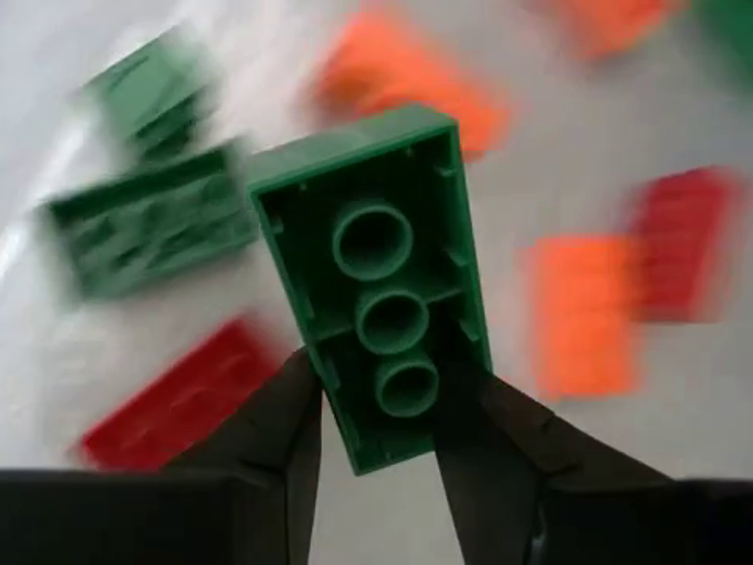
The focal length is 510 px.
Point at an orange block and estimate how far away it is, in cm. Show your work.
Location: (585, 295)
Opposite edges: (582, 238), (588, 396)
Size in the image = √((588 − 582)² + (396 − 238)²) = 158 px
True size ≈ 6.1 cm
Distance from the camera = focal length × true size / size in the image = 510 × 6.1 / 158 = 19.7 cm
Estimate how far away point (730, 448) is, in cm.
23.8
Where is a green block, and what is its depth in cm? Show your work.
Location: (154, 222)
Opposite edges: (134, 173), (169, 274)
Size in the image = √((169 − 134)² + (274 − 173)²) = 107 px
True size ≈ 3.2 cm
Distance from the camera = focal length × true size / size in the image = 510 × 3.2 / 107 = 15.3 cm
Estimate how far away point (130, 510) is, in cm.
3.6
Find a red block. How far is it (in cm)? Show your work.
Location: (691, 203)
Opposite edges: (662, 320), (697, 170)
Size in the image = √((697 − 662)² + (320 − 170)²) = 154 px
True size ≈ 6.5 cm
Distance from the camera = focal length × true size / size in the image = 510 × 6.5 / 154 = 21.5 cm
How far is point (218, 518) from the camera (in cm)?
4.1
